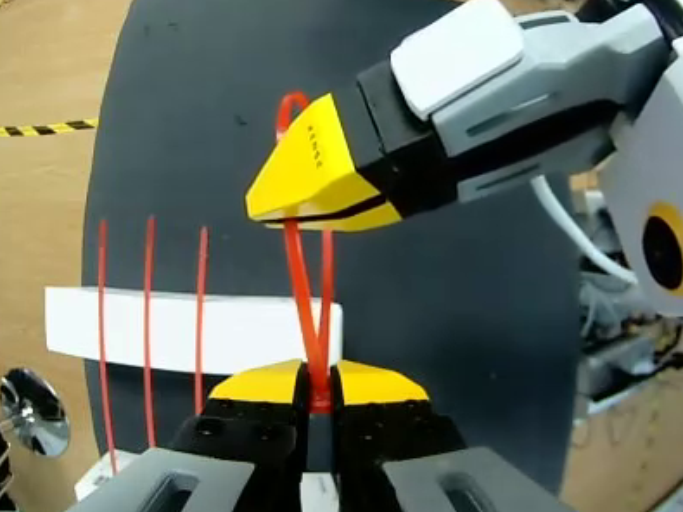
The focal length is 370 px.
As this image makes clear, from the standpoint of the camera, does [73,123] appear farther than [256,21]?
Yes

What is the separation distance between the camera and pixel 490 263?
45.8cm

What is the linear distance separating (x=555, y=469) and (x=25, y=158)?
1.858 metres

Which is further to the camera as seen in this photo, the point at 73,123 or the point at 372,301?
the point at 73,123

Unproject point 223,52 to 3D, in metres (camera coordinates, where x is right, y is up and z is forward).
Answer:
(-0.157, 0.267, 0.415)

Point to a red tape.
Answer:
(301, 286)

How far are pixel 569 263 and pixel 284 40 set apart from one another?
0.531m

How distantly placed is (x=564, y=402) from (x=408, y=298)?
330 mm

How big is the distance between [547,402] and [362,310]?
33.3cm

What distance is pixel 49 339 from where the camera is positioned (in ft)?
0.847

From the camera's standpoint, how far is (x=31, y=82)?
3.388 ft

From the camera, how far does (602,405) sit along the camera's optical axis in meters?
0.974

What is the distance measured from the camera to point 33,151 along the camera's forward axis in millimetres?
1031

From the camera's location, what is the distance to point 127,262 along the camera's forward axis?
378mm

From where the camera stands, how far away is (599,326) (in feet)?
3.560

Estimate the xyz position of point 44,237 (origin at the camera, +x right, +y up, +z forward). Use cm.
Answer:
(-109.5, 2.3, 103.0)

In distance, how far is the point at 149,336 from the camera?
27.8 centimetres
